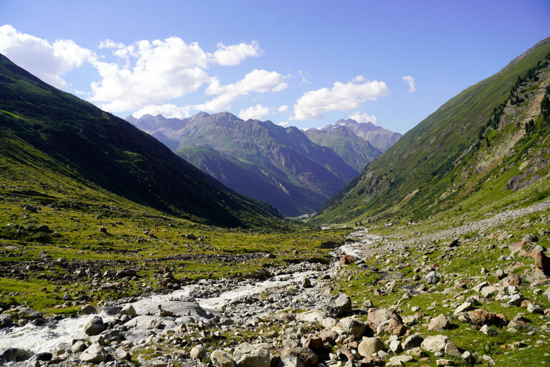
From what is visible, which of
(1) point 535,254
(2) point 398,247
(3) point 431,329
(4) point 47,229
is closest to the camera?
(3) point 431,329

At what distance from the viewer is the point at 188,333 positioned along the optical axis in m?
22.2

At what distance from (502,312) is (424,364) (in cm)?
685

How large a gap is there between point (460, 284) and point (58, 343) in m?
36.5

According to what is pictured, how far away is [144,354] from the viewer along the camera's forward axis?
63.8 feet

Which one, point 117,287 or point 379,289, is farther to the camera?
point 117,287

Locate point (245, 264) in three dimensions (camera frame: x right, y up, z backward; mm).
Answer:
(-6958, -19449, -61938)

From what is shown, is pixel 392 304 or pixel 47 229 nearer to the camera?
pixel 392 304

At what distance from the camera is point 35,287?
33594mm

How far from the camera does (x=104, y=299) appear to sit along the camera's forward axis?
33.8 metres

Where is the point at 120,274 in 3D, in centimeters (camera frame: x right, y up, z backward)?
(-2530, -1488, -4238)

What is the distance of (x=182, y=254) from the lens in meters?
63.4

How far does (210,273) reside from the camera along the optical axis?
51969mm

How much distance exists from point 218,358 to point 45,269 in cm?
3829

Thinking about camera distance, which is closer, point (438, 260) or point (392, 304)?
point (392, 304)

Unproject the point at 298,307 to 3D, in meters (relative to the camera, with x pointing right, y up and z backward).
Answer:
(2.88, -15.08, -31.62)

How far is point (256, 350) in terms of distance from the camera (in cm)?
1761

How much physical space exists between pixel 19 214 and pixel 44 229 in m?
14.2

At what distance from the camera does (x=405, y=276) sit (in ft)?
119

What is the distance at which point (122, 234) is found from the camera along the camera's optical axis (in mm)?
69812

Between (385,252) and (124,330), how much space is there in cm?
5579

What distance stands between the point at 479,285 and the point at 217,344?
2170cm

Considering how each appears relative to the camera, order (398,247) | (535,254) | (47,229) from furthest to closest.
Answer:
1. (398,247)
2. (47,229)
3. (535,254)
